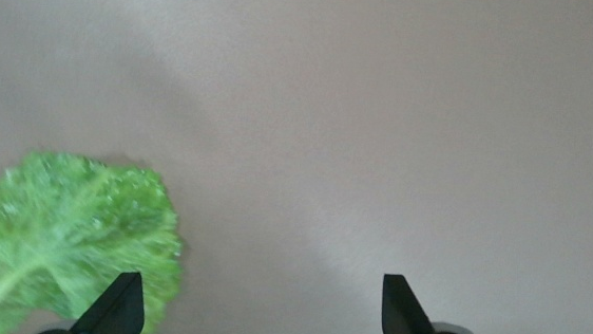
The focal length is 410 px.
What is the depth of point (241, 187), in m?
0.28
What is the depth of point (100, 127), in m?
0.26
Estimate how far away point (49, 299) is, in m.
0.25
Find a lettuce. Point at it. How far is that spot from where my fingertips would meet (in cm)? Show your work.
Where the fingertips would meet: pixel (262, 297), depth ≈ 16.4 cm
Lettuce: pixel (68, 222), depth ≈ 24.7 cm
Ahead = object depth - fingertip depth = 24.7 - 16.4 = 8.3 cm
Right of the fingertips ≈ -12.3 cm
Down from the fingertips ≈ -1.4 cm
Distance = √(ahead² + right² + down²) = √(8.3² + (-12.3)² + (-1.4)²) = 14.9 cm
